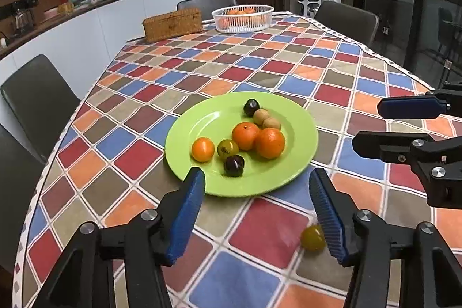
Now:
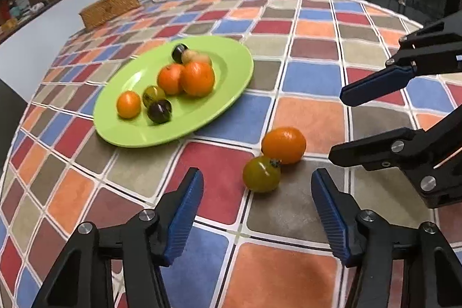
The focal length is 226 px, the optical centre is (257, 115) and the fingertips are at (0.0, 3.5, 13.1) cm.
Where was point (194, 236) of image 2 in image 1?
[254, 274]
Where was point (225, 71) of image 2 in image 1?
[292, 138]
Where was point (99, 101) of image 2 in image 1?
[170, 134]
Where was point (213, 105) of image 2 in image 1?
[281, 171]
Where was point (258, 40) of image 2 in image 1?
[320, 108]
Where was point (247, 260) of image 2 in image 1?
[292, 296]
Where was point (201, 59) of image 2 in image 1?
[273, 122]
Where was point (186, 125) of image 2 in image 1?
[258, 186]
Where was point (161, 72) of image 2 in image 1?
[236, 127]
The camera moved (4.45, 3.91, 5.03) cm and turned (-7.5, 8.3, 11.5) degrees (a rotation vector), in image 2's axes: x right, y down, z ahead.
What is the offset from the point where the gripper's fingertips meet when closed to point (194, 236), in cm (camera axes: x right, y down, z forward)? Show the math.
Match in image 1: (254, 274)
Lens distortion: too large to triangulate
Estimated depth ≈ 14.4 cm
Right of the camera ≈ -4.6 cm
Down from the camera ≈ 8.9 cm
Offset = (right, down, depth) - fingertips = (-4.6, 8.9, 14.4) - (0.0, 3.5, 13.1) = (-4.6, 5.4, 1.3) cm
Between the fingers? no
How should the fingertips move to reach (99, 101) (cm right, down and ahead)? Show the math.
Match in image 1: (170, 134)
Lens distortion: too large to triangulate
Estimated depth ≈ 24.9 cm
Right of the camera ≈ -21.3 cm
Down from the camera ≈ -1.8 cm
Offset = (right, down, depth) - fingertips = (-21.3, -1.8, 24.9) - (0.0, 3.5, 13.1) = (-21.3, -5.3, 11.8) cm
Between the fingers? no
